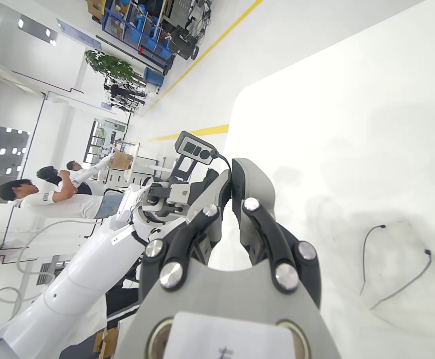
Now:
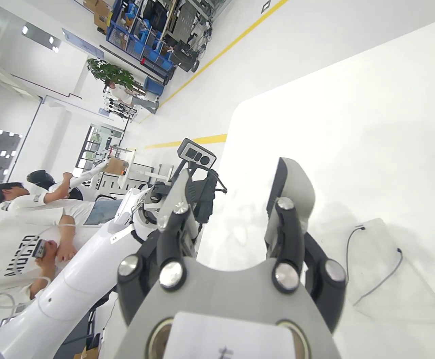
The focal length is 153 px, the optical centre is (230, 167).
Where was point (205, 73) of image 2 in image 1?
[205, 60]
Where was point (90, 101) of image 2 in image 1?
[91, 95]
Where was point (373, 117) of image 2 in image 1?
[398, 97]
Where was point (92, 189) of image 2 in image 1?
[100, 183]
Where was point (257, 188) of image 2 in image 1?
hidden
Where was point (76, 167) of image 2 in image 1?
[84, 162]
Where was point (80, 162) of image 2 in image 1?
[87, 157]
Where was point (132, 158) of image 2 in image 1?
[136, 152]
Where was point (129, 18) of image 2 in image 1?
[123, 4]
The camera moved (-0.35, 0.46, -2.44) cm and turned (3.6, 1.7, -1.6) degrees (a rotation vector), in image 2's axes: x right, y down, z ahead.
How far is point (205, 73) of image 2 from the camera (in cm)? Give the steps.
Same point in image 1: (205, 60)
Lens distortion: small
Corrected for the turn = (205, 60) rotated by (-3.6, -1.7, 1.6) degrees = (204, 73)
Shift in x = 204 - 205 = -1 px, too small to triangulate
Depth: about 277.7 cm
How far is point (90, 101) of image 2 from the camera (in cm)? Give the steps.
Same point in image 1: (91, 95)
Lens distortion: small
Corrected for the turn = (91, 95) rotated by (-3.6, -1.7, 1.6) degrees = (89, 101)
Shift in x = 89 - 90 = -1 px, too small to triangulate
Depth: about 520.0 cm
